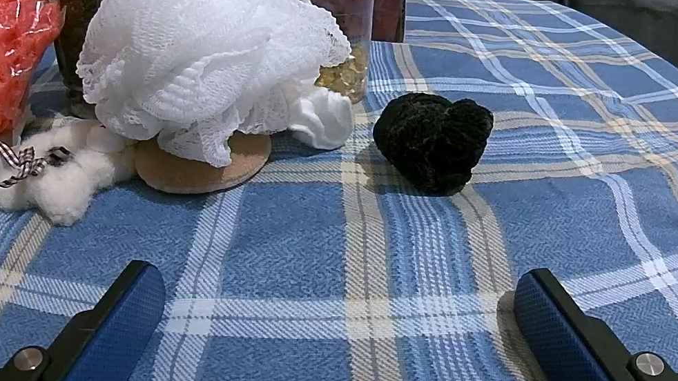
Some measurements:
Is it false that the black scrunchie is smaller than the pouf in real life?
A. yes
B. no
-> B
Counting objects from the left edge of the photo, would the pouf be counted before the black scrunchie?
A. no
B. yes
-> B
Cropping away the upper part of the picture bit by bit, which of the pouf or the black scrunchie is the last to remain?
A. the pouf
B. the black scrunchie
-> B
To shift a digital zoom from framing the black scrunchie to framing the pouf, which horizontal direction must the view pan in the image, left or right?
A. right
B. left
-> B
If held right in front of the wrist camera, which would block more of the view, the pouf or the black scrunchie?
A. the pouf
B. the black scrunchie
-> A
